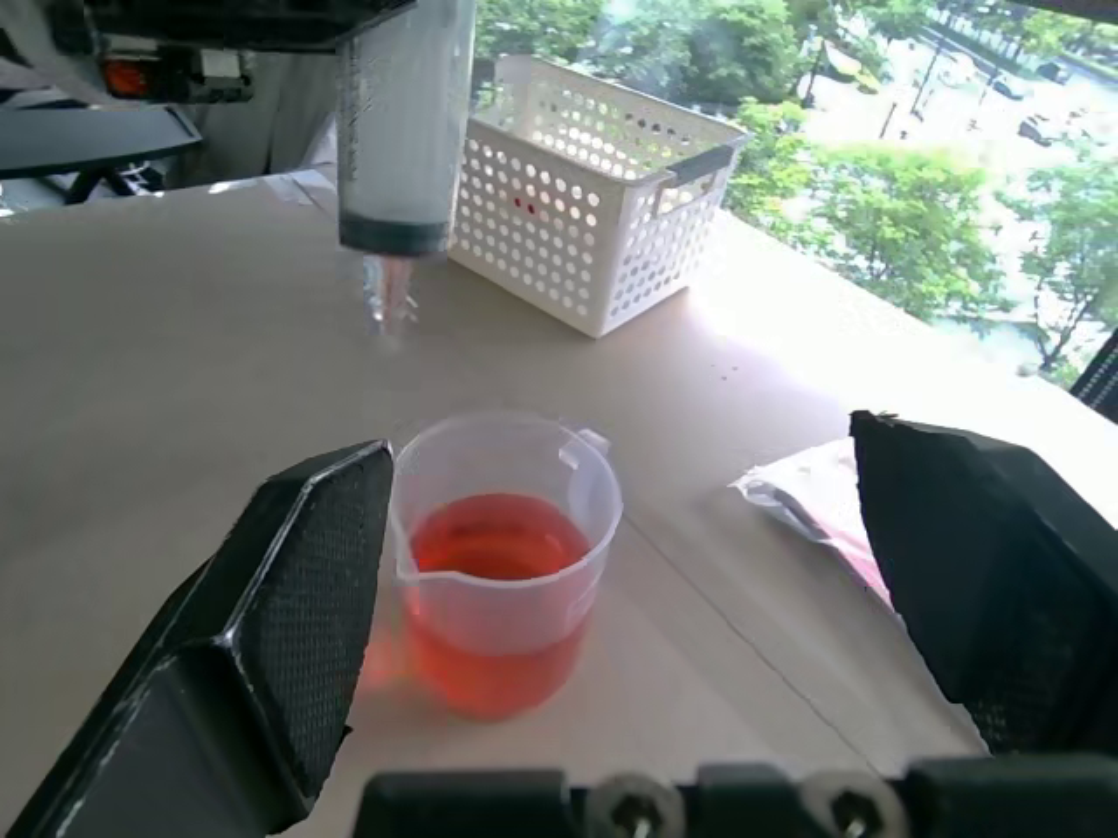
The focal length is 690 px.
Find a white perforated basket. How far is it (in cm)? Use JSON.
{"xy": [591, 187], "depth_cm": 45.4}
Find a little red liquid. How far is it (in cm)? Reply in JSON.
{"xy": [491, 536], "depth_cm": 33.2}
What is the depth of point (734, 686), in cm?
33.7
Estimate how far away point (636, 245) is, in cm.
48.9
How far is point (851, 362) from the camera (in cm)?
56.3
